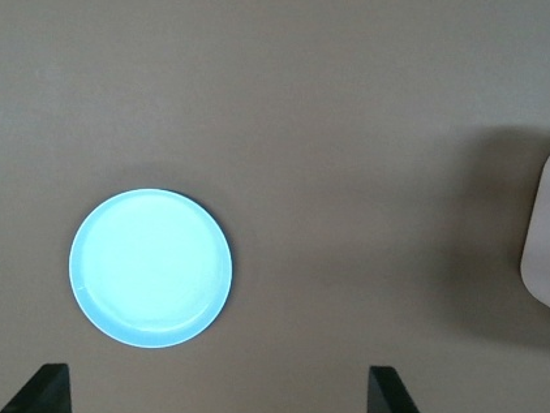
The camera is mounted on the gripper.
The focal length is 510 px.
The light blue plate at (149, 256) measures 18.7 cm across.
